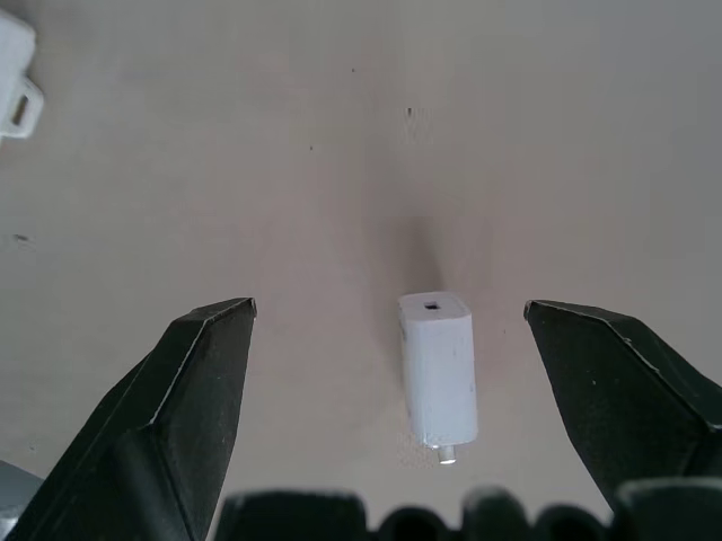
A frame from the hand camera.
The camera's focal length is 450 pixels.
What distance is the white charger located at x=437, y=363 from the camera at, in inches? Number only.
5.7
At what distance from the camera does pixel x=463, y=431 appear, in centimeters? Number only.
14.9
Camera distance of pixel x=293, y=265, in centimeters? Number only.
17.3
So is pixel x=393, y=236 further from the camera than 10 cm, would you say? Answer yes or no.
Yes
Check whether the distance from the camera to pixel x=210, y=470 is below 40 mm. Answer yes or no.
No
